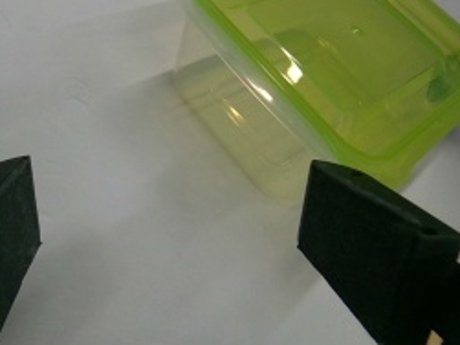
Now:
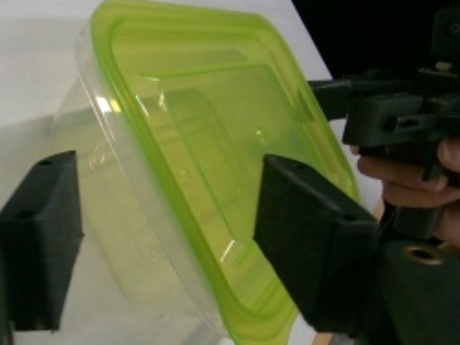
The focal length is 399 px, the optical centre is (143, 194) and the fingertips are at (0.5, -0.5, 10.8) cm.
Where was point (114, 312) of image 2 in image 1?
[251, 203]
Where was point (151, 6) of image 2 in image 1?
out of view
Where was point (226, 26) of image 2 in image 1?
out of view
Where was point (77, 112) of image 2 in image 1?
[192, 65]
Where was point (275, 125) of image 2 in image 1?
[370, 21]
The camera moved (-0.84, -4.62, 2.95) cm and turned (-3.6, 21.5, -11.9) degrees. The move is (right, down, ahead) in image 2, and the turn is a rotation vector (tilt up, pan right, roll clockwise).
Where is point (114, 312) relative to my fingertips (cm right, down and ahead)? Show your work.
Match in image 1: (251, 203)
Lens distortion: small
Without the rotation = (251, 203) rotated by (3.6, -21.5, 11.9) degrees = (98, 184)
Shift in y = 184 - 312 = -128 px
Pixels from centre = 184 - 194 = -10 px
Depth = (focal length · move down - pixels from centre · move ahead) / shift = (399 · (-4.62) - (-10) · 2.95) / (-128) = (-1843.38 - (-29.5)) / (-128) = -1813.88 / (-128) = 14.2 cm
Right of the camera = (x - centre x) · depth / focal length = (114 - 143) · 14.2 / 399 = -1.0 cm
Down from the camera = (y - centre y) · depth / focal length = (312 - 194) · 14.2 / 399 = 4.2 cm
From the fingertips = (right, down, depth) - fingertips = (-1.0, 4.2, 14.2) - (0.5, -0.5, 10.8) = (-1.5, 4.7, 3.4) cm
Is that point where the fingertips would close? no
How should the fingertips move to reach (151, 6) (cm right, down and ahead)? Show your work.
Match in image 1: out of view, so can't triangulate
Depth by eye ≈ 13.2 cm
Right of the camera = (x - centre x) · depth / focal length = (151 - 143) · 13.2 / 399 = 0.3 cm
Down from the camera = (y - centre y) · depth / focal length = (6 - 194) · 13.2 / 399 = -6.2 cm
From the fingertips = (right, down, depth) - fingertips = (0.3, -6.2, 13.2) - (0.5, -0.5, 10.8) = (-0.2, -5.7, 2.4) cm
Is that point where the fingertips would close? no
